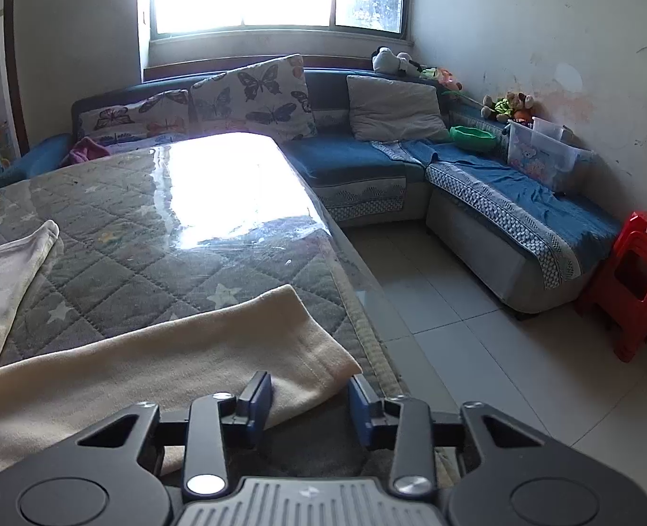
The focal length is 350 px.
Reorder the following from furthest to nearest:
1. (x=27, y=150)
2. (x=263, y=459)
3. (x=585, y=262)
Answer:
(x=27, y=150) → (x=585, y=262) → (x=263, y=459)

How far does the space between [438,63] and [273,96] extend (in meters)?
1.465

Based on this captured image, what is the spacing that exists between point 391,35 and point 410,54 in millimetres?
226

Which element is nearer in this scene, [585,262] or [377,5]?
[585,262]

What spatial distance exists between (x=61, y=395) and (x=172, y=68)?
7.387 ft

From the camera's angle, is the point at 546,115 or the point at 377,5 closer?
the point at 546,115

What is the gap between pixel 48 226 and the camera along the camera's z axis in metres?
0.271

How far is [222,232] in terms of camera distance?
0.297 m

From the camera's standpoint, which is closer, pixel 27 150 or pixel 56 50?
pixel 56 50

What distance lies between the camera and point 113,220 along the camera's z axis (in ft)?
1.042

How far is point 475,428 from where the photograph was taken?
0.235 ft

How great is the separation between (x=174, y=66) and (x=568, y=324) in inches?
98.28

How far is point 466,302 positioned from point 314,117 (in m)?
1.278

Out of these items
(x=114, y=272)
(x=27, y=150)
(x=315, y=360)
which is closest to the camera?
(x=315, y=360)

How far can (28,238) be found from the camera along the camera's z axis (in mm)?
272

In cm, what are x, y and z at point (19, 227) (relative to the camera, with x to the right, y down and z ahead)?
(-37.4, -5.6, 31.4)

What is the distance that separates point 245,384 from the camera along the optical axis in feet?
0.540

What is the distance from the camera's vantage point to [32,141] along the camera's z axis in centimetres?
145.2

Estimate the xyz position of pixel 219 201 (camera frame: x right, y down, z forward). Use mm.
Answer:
(-106, -65, 349)

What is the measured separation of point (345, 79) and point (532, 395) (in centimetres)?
182.0

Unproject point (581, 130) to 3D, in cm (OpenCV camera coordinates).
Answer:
(131.8, -71.3, 135.5)

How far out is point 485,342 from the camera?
1096mm

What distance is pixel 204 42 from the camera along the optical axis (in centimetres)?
206.6
